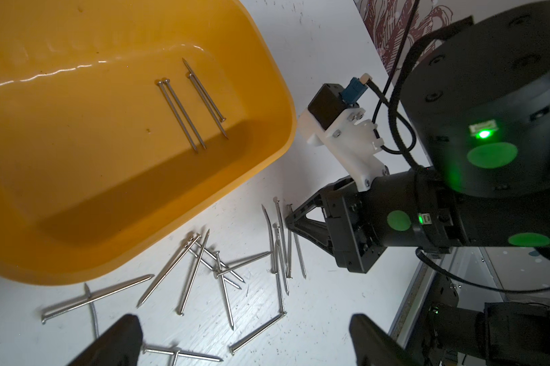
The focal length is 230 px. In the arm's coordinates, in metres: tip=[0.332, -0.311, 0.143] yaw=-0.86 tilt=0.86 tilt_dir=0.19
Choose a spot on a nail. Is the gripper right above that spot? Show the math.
Nail: at (191, 241)
Spot straight below the gripper: (176, 288)
Gap right in the image ≈ 0.010 m
Gap up in the image ≈ 0.039 m
Image right, in the arm's axes = (cos(yaw), sin(yaw)) = (cos(-0.86), sin(-0.86)) = (0.652, -0.758)
Image up, in the arm's axes = (-sin(yaw), cos(yaw)) = (0.758, 0.652)
Move = gap right × image right + gap up × image up = 0.010 × (0.652, -0.758) + 0.039 × (0.758, 0.652) = (0.036, 0.018) m
Goal = tip + move = (0.332, -0.311) + (0.036, 0.018) = (0.368, -0.293) m
Length of the move = √(0.036² + 0.018²) = 0.040 m
Lined up (within 0.02 m)? 0.040 ≥ 0.02, so no
